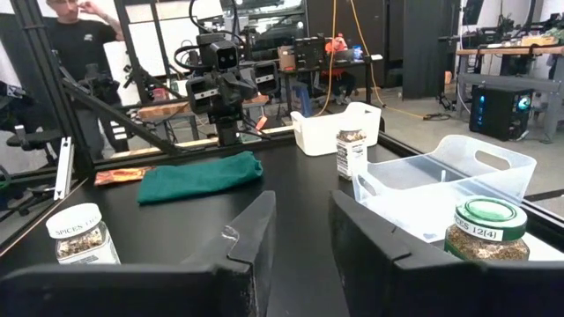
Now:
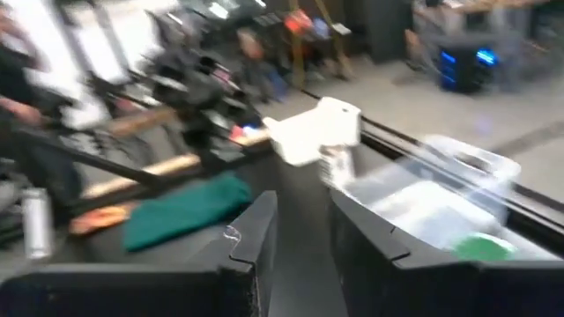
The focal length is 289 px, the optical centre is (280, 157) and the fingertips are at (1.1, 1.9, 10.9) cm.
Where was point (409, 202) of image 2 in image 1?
[421, 197]
